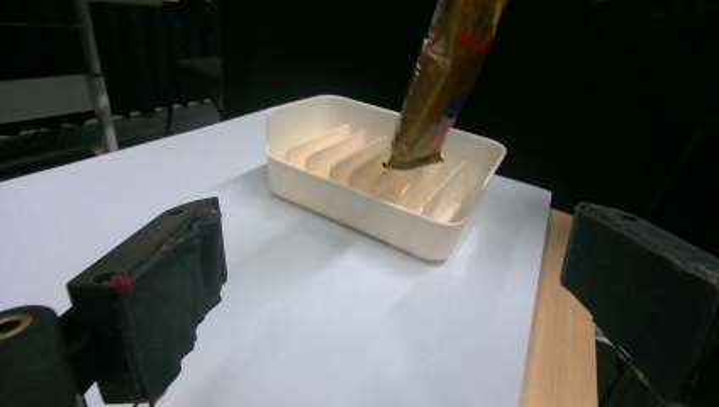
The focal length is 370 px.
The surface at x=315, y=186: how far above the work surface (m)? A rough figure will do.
0.04 meters
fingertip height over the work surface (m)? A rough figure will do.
0.15 meters
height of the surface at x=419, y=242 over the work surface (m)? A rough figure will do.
0.02 meters
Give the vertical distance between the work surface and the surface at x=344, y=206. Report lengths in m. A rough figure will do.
0.03 meters
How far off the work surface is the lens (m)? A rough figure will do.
0.21 meters
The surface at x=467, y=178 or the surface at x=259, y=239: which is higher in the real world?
the surface at x=467, y=178
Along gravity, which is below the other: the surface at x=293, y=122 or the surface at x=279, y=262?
the surface at x=279, y=262
